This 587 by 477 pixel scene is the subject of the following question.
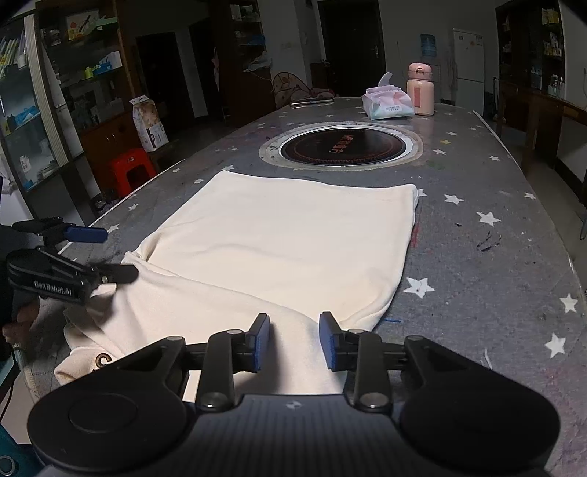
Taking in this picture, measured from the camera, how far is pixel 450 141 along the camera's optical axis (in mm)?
452

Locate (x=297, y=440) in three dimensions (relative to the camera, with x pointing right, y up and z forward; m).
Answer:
(0.001, -0.037, 0.044)

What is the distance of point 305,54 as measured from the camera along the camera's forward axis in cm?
336.3

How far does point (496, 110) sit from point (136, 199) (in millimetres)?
4842

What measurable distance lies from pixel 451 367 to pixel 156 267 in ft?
0.819

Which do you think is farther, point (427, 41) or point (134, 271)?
point (427, 41)

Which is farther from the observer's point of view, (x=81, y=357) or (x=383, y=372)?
(x=81, y=357)

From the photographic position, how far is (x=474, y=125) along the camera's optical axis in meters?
0.549

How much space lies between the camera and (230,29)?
105.78 inches

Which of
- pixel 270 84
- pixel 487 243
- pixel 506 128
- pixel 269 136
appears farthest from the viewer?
pixel 270 84

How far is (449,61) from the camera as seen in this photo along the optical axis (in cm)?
295.0

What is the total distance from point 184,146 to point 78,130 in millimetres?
1997

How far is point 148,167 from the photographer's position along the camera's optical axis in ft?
5.897

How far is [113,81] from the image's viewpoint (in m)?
1.683

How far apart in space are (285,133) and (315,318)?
0.514 meters

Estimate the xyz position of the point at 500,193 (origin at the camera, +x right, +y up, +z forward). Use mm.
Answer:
(286, 84, 288)

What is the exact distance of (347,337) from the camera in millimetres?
100
